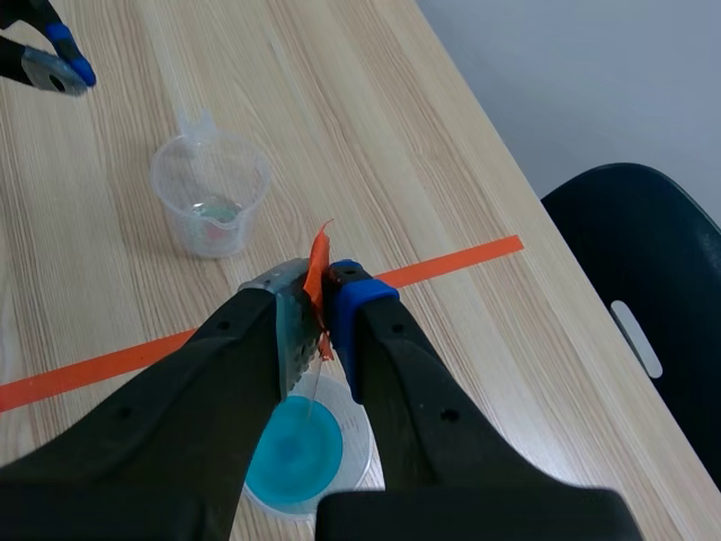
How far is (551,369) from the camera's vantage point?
46.4 centimetres

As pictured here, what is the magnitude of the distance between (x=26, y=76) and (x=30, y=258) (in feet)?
0.63

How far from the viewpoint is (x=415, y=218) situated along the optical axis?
1.652ft

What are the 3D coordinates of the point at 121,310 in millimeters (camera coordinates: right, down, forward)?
(-214, 37, 381)

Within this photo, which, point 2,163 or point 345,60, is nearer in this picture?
point 2,163

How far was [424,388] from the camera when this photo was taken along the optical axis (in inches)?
2.76

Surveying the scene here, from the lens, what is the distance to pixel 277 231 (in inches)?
17.84

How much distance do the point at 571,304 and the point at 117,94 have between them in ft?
1.84

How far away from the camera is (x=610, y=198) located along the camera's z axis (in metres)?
0.56

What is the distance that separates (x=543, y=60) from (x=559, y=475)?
0.80 m

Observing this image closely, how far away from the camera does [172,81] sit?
501mm

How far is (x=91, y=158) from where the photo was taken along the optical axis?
0.44 metres

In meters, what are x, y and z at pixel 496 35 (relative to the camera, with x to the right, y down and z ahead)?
(0.257, -0.464, 0.871)

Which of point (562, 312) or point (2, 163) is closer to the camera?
point (2, 163)

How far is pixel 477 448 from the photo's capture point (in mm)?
59

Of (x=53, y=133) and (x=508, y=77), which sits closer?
(x=53, y=133)

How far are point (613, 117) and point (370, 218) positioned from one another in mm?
744

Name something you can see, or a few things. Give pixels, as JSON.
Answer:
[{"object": "blue beaker", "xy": [297, 451]}]
